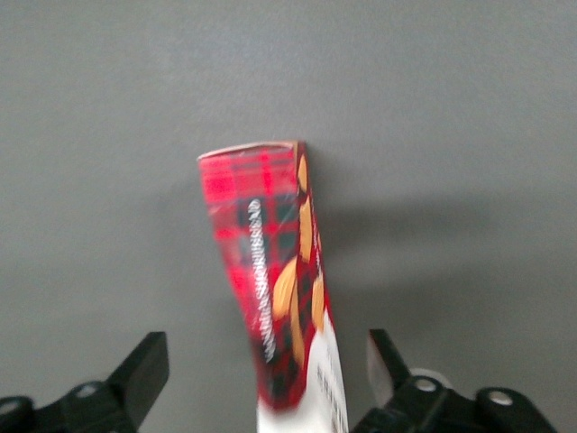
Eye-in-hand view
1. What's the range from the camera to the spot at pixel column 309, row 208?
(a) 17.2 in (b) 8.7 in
b
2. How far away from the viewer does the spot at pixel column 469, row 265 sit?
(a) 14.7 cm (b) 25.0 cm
b
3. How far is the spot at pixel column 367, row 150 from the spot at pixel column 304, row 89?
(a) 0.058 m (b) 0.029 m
a
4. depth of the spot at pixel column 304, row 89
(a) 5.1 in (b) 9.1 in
b
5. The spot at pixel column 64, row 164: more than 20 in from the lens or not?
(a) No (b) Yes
a
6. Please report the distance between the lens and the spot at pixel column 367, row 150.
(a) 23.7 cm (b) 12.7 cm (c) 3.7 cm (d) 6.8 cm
a
